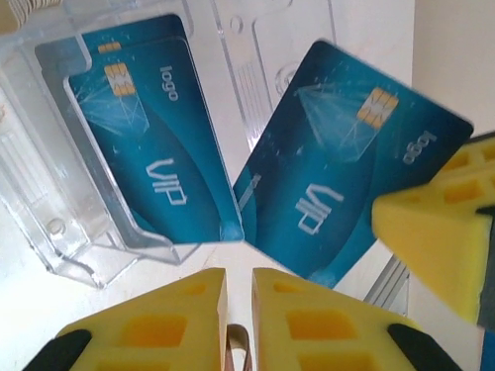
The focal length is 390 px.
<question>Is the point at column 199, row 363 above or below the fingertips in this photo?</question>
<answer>below</answer>
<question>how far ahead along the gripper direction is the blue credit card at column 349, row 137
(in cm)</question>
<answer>5cm</answer>
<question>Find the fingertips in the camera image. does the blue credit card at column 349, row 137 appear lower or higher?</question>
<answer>higher</answer>
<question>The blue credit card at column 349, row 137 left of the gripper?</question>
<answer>no</answer>
